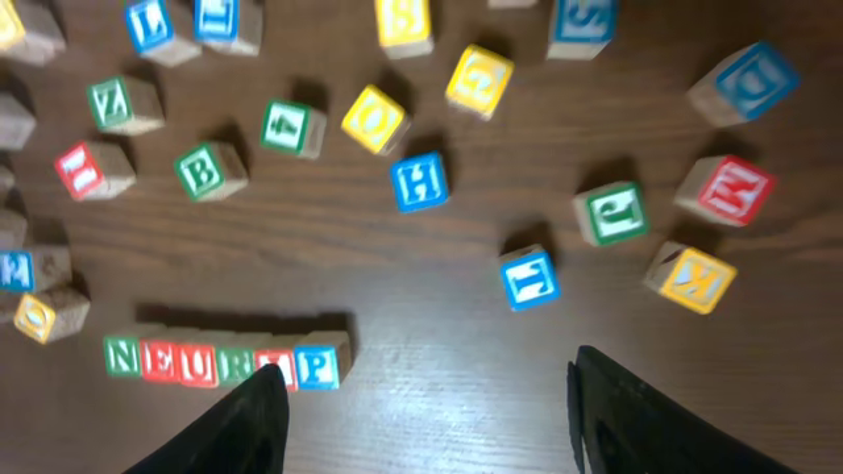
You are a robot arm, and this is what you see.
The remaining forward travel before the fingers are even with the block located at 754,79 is 17.0 centimetres.
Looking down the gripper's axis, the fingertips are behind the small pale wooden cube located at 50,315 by 19.2 centimetres.
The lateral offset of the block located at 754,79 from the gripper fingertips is 17.9 centimetres to the right.
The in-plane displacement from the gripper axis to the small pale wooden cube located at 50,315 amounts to 27.8 centimetres to the left and 11.7 centimetres down.
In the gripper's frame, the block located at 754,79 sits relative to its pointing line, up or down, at 5.3 centimetres up.
